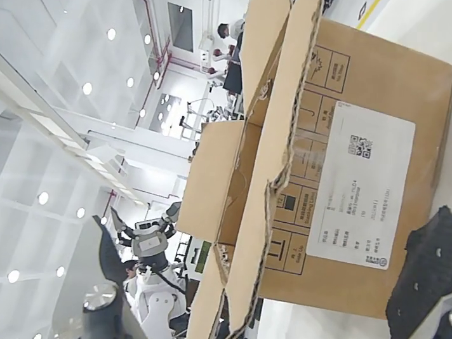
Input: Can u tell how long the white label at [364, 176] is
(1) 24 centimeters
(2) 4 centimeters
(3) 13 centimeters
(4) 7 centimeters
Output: 3
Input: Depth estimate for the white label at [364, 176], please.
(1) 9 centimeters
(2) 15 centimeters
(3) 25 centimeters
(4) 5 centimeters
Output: 3
